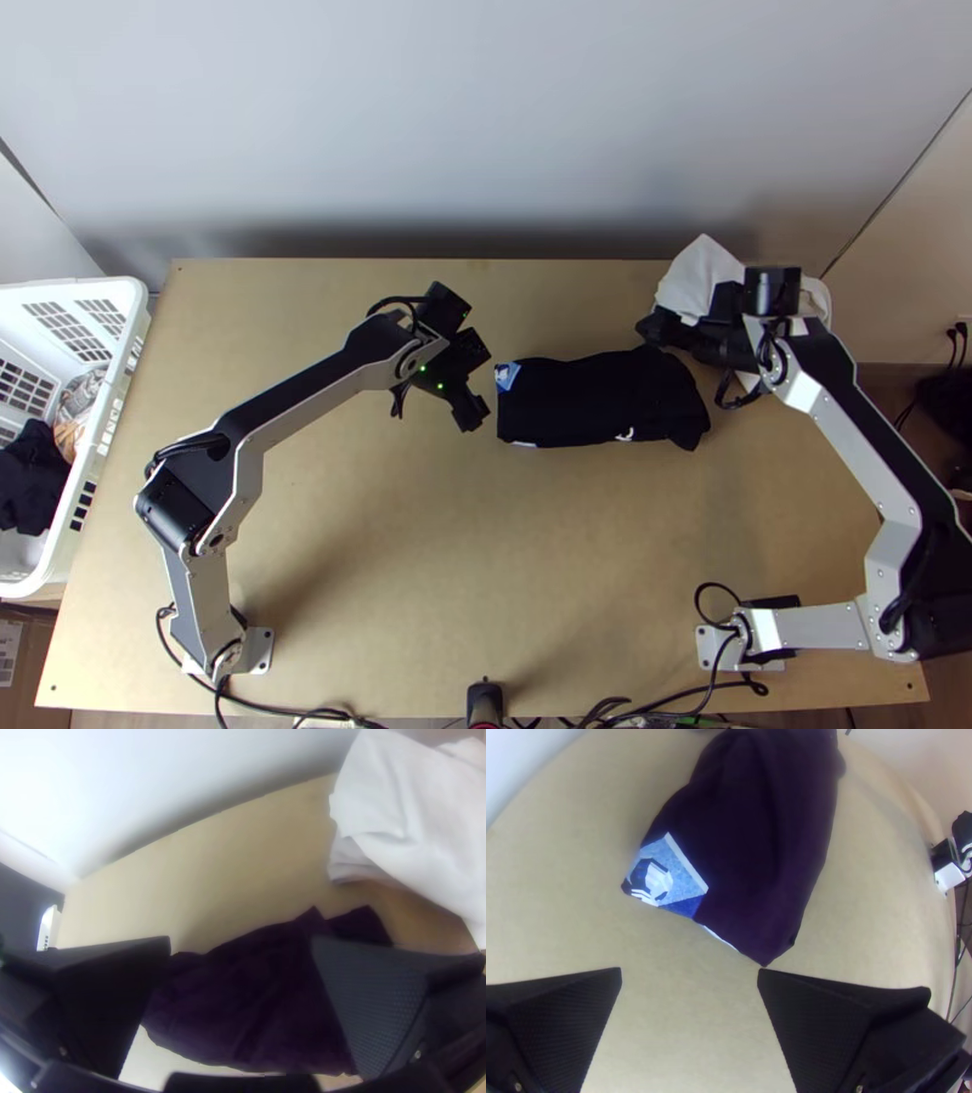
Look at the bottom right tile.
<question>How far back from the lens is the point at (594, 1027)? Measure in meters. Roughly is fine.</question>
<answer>0.07 m.</answer>
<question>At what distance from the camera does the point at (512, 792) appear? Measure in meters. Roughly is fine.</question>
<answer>About 0.23 m from the camera.</answer>
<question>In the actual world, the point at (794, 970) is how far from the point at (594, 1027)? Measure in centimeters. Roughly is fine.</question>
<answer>I get 17 cm.</answer>
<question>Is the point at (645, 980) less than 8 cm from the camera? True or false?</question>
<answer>false</answer>
